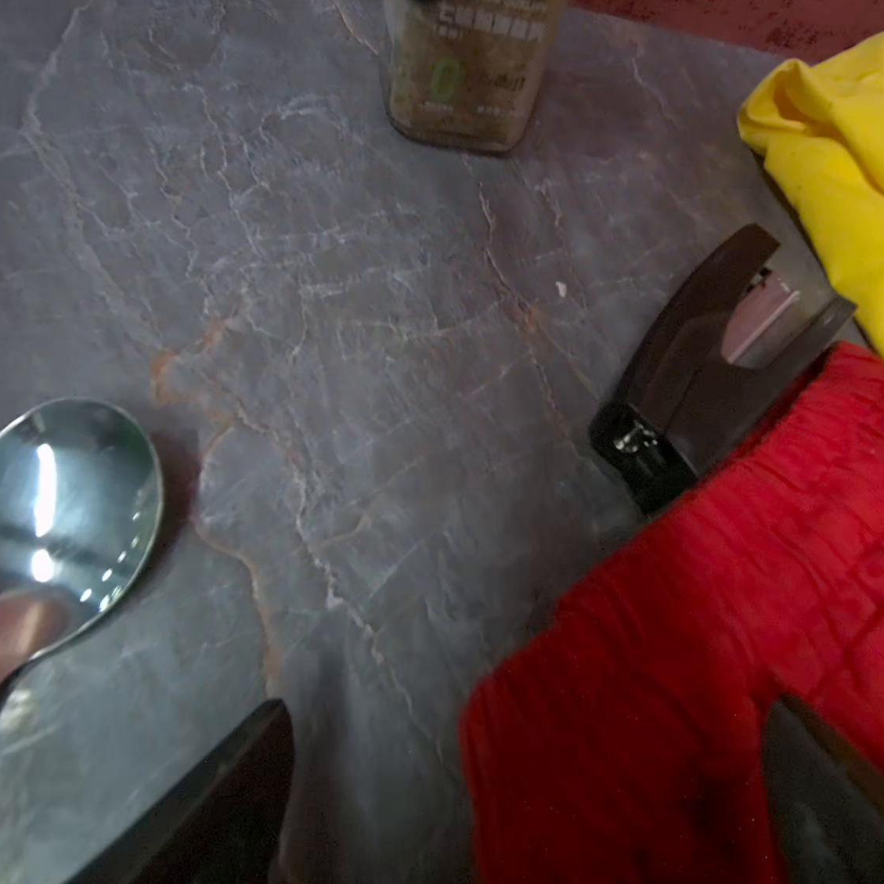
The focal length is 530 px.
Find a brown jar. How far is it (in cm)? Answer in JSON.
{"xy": [469, 63], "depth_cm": 16.6}
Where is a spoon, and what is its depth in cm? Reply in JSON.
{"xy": [46, 503], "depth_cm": 10.3}
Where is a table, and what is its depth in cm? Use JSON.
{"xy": [185, 258], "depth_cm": 14.3}
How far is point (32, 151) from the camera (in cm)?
14.1
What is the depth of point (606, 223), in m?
0.202
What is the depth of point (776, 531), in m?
0.123
